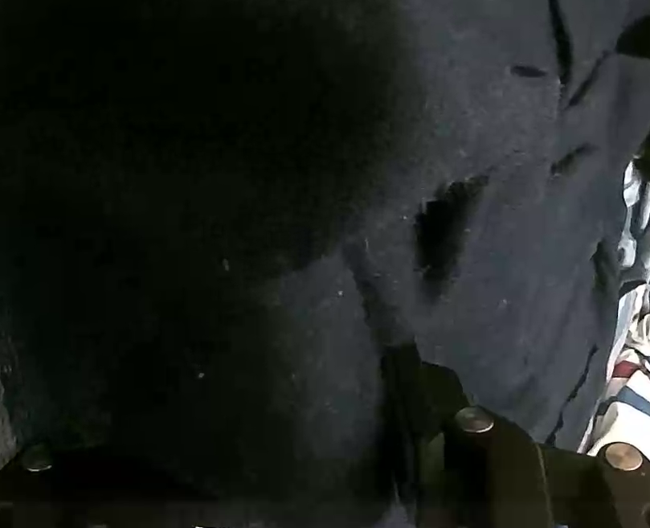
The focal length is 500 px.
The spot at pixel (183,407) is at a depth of 8 cm.
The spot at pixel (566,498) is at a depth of 7 cm.
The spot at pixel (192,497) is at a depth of 7 cm.
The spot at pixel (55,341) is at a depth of 7 cm.
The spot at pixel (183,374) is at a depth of 7 cm.
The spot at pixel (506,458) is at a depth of 7 cm.
